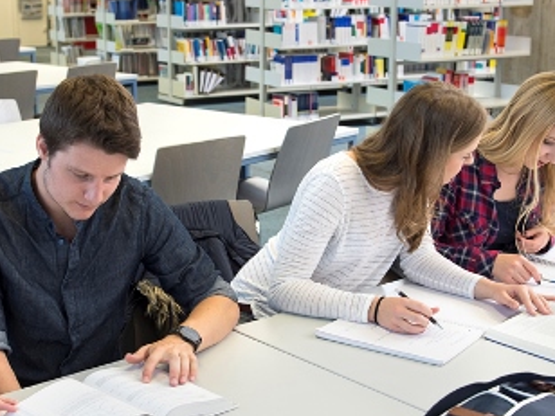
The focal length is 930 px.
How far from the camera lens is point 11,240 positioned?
197 cm

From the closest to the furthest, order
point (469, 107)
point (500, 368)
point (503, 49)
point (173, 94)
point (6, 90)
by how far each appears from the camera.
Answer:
point (500, 368)
point (469, 107)
point (6, 90)
point (503, 49)
point (173, 94)

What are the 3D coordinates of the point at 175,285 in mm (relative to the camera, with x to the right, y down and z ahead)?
(-238, 181, 2162)

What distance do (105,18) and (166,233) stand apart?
9013 mm

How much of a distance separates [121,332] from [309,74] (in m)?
6.27

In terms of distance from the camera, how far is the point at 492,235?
2.76m

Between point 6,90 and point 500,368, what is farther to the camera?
point 6,90

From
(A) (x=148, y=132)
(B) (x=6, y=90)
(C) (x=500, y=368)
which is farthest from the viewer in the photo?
(B) (x=6, y=90)

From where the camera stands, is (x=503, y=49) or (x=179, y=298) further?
(x=503, y=49)

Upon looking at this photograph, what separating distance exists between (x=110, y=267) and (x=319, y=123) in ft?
6.62

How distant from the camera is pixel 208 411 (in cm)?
168

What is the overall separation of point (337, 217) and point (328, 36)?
245 inches

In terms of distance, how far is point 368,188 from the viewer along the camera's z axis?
7.69 feet

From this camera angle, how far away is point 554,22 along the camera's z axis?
667 cm

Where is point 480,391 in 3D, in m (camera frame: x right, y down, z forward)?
(0.35, 0.31, 1.59)

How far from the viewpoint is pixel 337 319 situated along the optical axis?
2.16 meters

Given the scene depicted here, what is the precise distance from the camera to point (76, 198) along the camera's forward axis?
194 centimetres

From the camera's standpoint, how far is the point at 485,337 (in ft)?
6.87

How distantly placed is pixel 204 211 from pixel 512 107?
37.2 inches

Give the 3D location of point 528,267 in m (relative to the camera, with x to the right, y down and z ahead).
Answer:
(0.67, 0.16, 2.49)

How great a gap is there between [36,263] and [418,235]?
96 cm

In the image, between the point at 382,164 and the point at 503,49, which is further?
the point at 503,49

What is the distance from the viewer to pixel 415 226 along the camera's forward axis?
2345 millimetres
